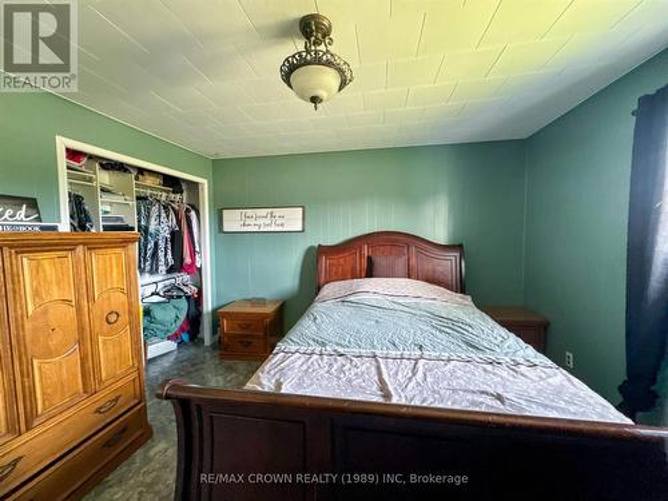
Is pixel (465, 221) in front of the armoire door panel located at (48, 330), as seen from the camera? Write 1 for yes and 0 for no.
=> 0
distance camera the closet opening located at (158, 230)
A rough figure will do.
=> 3.1 metres
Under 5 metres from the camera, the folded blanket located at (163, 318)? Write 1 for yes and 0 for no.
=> 1
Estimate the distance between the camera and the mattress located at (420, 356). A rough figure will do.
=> 1.8 metres
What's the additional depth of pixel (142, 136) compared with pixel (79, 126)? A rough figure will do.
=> 0.5 metres
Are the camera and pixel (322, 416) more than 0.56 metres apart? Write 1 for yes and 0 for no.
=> 1
